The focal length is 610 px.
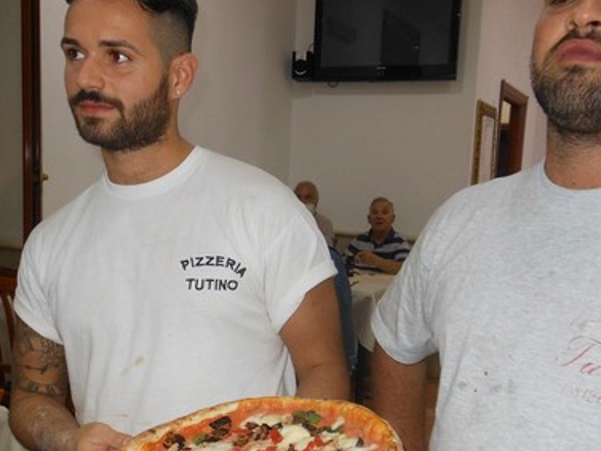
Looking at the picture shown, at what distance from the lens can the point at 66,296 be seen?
4.07 feet

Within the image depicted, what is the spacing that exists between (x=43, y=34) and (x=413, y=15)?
280 centimetres

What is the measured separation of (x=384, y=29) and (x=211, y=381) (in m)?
4.24

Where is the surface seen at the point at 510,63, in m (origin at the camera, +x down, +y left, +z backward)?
(-1.54, -2.01, -5.90)

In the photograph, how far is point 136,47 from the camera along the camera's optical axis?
1242 millimetres

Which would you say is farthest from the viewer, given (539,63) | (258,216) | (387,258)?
(387,258)

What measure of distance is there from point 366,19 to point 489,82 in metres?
1.24

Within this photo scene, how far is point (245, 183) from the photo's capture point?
125cm

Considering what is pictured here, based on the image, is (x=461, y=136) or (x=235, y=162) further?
(x=461, y=136)

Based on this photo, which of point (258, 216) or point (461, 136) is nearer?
point (258, 216)

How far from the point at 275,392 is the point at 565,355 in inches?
23.0

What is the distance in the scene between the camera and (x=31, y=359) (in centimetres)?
132

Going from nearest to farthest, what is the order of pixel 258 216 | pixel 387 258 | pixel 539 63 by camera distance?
pixel 539 63
pixel 258 216
pixel 387 258

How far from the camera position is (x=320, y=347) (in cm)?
119

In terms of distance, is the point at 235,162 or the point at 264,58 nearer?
the point at 235,162

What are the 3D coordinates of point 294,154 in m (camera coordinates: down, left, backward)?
(-0.64, 0.05, -5.55)

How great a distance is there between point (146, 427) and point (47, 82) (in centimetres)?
254

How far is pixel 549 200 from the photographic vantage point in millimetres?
1008

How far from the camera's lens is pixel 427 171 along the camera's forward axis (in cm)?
506

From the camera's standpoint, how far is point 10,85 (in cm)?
314

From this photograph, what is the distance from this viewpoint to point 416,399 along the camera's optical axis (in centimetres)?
126

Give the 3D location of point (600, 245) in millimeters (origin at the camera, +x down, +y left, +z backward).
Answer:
(31, -449, -917)

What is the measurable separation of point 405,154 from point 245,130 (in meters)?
1.35
